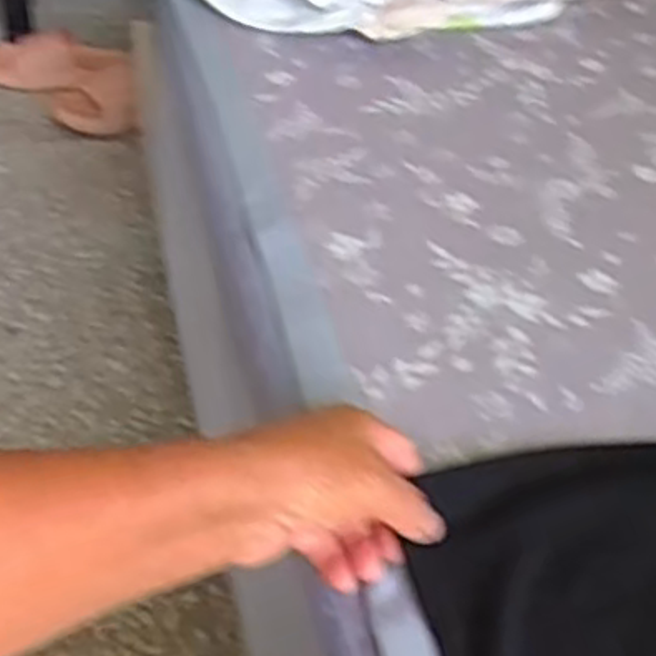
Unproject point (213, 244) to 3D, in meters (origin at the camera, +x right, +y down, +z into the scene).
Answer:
(-0.083, -0.062, 0.713)

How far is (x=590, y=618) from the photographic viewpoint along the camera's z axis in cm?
47.2

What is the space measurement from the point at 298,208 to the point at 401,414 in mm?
209

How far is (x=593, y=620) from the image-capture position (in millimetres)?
472

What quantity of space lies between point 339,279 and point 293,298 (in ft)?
0.11

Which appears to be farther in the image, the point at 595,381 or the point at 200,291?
the point at 200,291

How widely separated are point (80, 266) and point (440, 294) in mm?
869

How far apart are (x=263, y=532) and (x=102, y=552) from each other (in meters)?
0.07

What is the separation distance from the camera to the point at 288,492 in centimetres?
43.8

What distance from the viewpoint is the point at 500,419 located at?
1.854 ft

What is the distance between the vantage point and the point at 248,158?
758mm

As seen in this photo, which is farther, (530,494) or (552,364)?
(552,364)

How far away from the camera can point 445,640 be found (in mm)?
466

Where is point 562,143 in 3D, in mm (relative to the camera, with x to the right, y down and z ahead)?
(198, -155, 795)

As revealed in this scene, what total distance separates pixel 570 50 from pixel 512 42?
0.191ft

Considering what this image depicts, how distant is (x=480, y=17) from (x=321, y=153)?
27.4cm

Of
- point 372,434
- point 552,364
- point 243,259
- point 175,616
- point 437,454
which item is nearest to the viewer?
point 372,434

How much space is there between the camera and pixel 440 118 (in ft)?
2.63

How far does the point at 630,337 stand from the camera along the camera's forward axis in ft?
2.04

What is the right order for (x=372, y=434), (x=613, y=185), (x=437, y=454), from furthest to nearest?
(x=613, y=185)
(x=437, y=454)
(x=372, y=434)

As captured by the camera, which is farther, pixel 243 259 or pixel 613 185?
pixel 613 185

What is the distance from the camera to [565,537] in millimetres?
493

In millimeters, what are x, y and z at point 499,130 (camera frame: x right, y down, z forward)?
(144, -166, 792)
